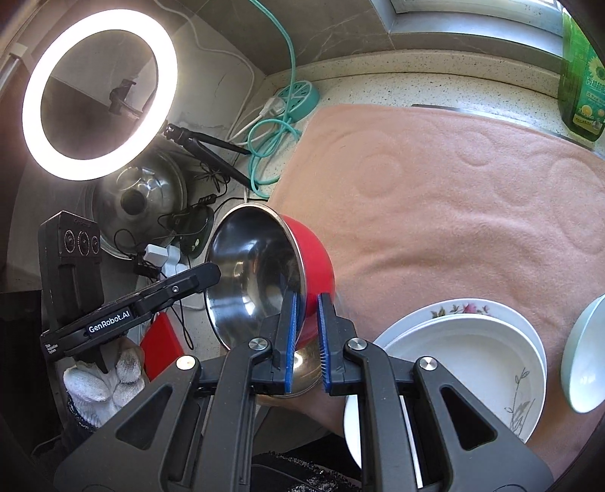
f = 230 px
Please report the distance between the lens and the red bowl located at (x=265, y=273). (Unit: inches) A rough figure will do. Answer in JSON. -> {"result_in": 7}
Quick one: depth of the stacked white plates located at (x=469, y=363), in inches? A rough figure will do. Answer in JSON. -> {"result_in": 6}
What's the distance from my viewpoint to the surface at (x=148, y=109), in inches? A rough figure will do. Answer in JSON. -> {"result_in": 10}
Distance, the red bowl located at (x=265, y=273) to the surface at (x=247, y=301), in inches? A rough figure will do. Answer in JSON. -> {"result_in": 1}
